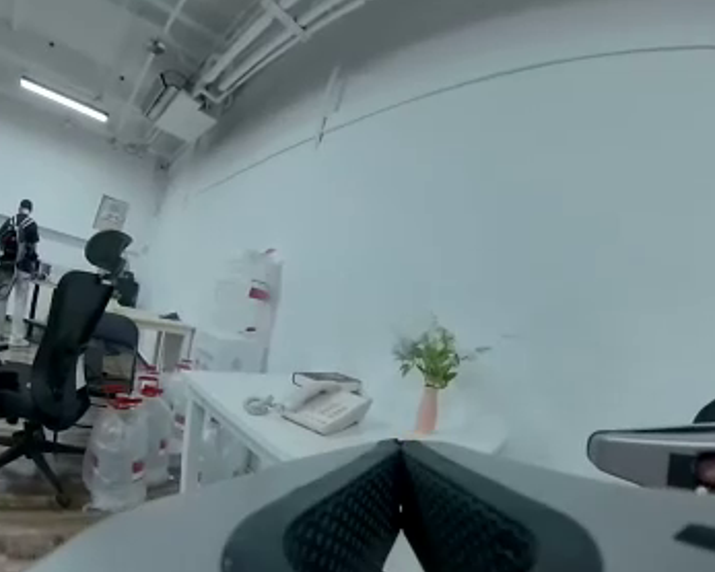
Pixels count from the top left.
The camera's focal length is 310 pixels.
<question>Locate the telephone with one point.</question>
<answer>x=326, y=408</answer>
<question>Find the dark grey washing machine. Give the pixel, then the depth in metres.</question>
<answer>No dark grey washing machine visible.</answer>
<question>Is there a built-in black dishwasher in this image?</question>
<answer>No.</answer>
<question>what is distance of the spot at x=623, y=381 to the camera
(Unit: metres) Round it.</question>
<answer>0.63</answer>
